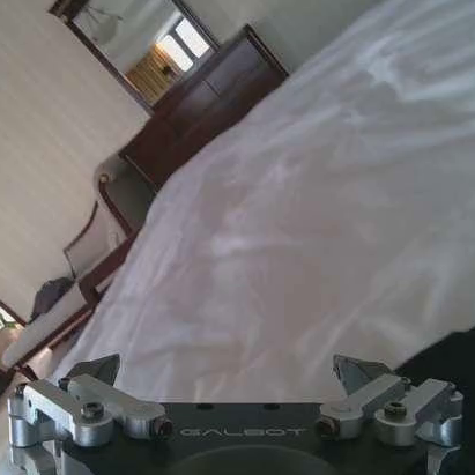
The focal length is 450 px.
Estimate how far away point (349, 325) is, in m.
0.29
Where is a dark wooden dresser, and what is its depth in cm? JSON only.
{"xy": [206, 103], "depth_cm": 289.0}
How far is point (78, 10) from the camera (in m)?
3.09
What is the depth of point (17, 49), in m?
3.31
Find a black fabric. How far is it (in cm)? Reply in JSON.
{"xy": [52, 290], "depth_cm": 363.3}
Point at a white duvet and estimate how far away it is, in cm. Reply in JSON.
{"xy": [388, 207], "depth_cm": 36.6}
